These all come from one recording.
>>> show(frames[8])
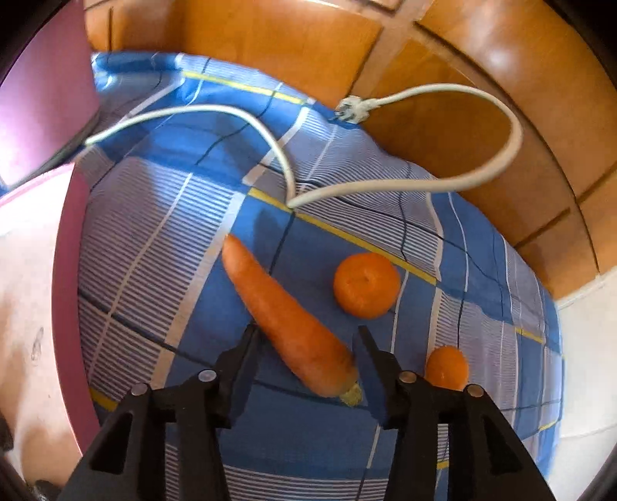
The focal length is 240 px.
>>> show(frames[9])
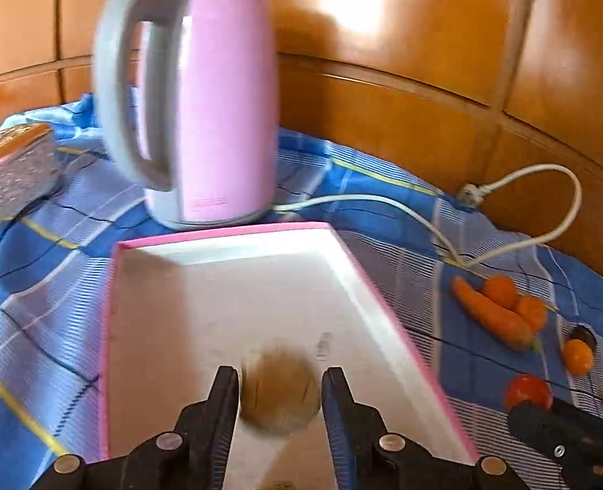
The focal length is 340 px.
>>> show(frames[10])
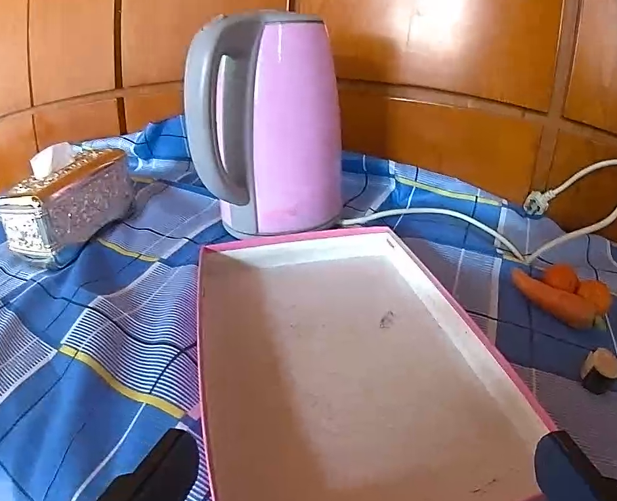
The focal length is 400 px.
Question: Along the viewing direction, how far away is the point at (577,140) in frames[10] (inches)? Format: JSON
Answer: {"value_in": 17.7}

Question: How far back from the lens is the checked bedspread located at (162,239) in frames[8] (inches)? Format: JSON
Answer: {"value_in": 4.8}

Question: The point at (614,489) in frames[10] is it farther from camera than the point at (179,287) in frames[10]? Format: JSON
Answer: {"value": false}

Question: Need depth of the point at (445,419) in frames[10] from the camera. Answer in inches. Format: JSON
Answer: {"value_in": 8.9}

